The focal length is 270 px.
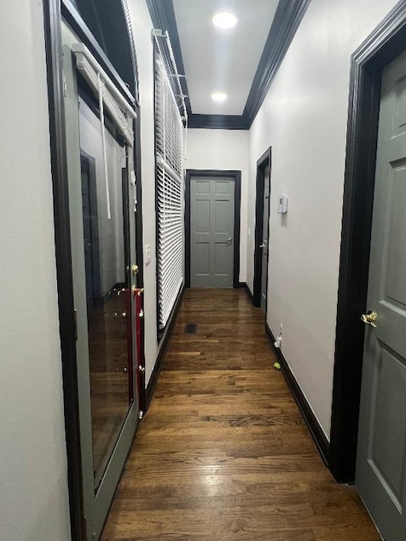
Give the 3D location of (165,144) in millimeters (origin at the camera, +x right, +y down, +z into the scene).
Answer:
(-320, -1136, 2337)

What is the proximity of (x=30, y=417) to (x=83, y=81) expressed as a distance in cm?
108

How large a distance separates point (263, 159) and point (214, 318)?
7.15 ft

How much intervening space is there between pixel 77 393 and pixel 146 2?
236 centimetres

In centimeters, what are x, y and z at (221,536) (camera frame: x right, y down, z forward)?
(9, 113, 128)

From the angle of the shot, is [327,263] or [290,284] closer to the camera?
[327,263]

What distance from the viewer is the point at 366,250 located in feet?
4.02

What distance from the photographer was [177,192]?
3471mm

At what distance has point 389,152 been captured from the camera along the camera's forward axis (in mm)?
1042

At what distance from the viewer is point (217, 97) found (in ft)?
12.0

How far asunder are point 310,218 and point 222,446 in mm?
1527

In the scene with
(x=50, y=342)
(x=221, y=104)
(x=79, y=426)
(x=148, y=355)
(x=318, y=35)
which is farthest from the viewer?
(x=221, y=104)

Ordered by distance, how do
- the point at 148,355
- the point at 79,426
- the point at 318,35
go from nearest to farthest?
1. the point at 79,426
2. the point at 318,35
3. the point at 148,355

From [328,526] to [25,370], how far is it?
1446 millimetres

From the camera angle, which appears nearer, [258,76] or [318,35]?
[318,35]

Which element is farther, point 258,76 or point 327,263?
point 258,76

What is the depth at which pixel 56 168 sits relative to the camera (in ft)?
2.65

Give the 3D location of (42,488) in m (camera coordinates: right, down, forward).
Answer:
(-0.43, 0.59, 0.87)

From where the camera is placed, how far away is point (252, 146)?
404cm

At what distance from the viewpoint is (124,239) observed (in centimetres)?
158

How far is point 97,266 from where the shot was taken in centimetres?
132

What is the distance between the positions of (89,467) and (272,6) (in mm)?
3104

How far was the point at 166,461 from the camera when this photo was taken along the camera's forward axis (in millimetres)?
1659
